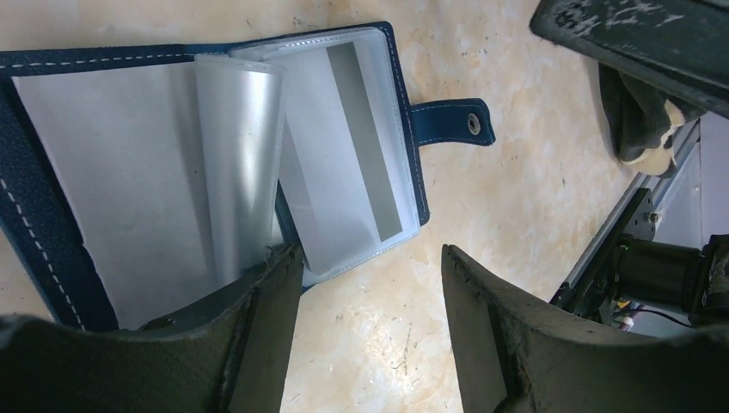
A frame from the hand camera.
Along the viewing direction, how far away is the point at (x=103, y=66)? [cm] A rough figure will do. About 11 centimetres
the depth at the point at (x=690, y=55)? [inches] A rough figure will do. About 4 inches
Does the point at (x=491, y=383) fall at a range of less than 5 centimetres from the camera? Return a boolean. False
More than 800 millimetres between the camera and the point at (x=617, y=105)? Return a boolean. False
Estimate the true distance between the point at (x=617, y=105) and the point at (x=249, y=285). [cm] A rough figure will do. About 36 centimetres
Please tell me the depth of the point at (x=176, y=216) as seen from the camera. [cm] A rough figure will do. About 12 centimetres
